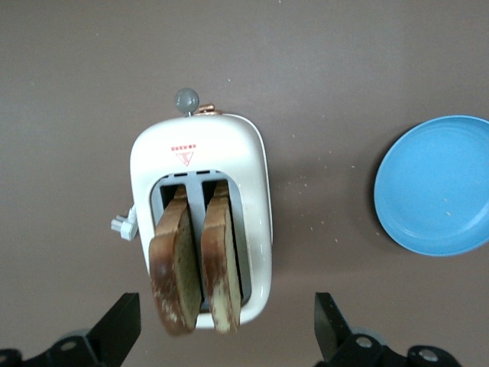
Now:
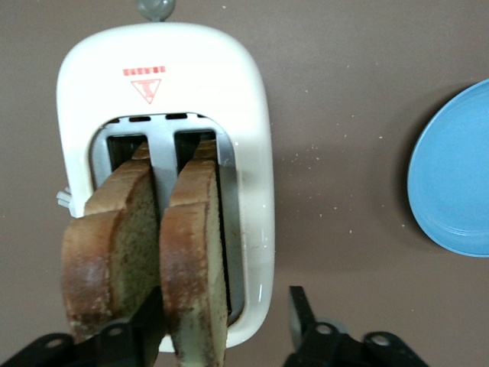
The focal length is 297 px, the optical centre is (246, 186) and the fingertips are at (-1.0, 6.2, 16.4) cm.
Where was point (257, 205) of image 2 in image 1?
[256, 224]
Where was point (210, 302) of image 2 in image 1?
[229, 282]
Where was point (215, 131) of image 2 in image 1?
[227, 180]
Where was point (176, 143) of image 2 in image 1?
[203, 188]
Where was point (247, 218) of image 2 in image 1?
[250, 233]
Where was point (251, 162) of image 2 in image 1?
[251, 197]
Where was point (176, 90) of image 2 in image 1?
[203, 157]
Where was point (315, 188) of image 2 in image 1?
[305, 208]
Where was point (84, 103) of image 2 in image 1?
[147, 167]
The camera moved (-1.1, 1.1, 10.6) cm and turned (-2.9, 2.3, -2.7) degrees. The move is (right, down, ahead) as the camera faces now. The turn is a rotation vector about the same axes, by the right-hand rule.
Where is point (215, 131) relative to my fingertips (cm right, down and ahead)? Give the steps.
Match in image 1: (227, 180)
Lens distortion: small
Corrected for the turn = (227, 180) rotated by (2.9, -2.3, 2.7) degrees = (216, 164)
Parallax in y = 164 − 131 = 33 px
Pixels from centre = 164 − 186 = -22 px
Depth = (focal length × move down − pixels from centre × move ahead) ÷ parallax = (297 × 1.1 − (-22) × 10.6) ÷ 33 = (326.7 − (-233.2)) ÷ 33 = 559.9 ÷ 33 = 17.0 cm
Right of the camera = (x − centre x) × depth ÷ focal length = (215 − 246) × 17.0 ÷ 297 = -1.8 cm
Down from the camera = (y − centre y) × depth ÷ focal length = (131 − 186) × 17.0 ÷ 297 = -3.1 cm
From the fingertips = (right, down, depth) − fingertips = (-1.8, -3.1, 17.0) − (-1.0, 6.2, 16.4) = (-0.8, -9.3, 0.6) cm
Is that point where the fingertips would close? no
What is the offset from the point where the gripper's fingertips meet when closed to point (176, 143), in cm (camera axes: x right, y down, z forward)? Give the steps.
Match in image 1: (203, 188)
Lens distortion: small
Corrected for the turn = (203, 188) rotated by (2.9, -2.3, 2.7) degrees = (191, 171)
Parallax in y = 171 − 143 = 28 px
Pixels from centre = 171 − 186 = -15 px
Depth = (focal length × move down − pixels from centre × move ahead) ÷ parallax = (297 × 1.1 − (-15) × 10.6) ÷ 28 = (326.7 − (-159)) ÷ 28 = 485.7 ÷ 28 = 17.3 cm
Right of the camera = (x − centre x) × depth ÷ focal length = (176 − 246) × 17.3 ÷ 297 = -4.1 cm
Down from the camera = (y − centre y) × depth ÷ focal length = (143 − 186) × 17.3 ÷ 297 = -2.5 cm
From the fingertips = (right, down, depth) − fingertips = (-4.1, -2.5, 17.3) − (-1.0, 6.2, 16.4) = (-3.1, -8.7, 0.9) cm
Is that point where the fingertips would close? no
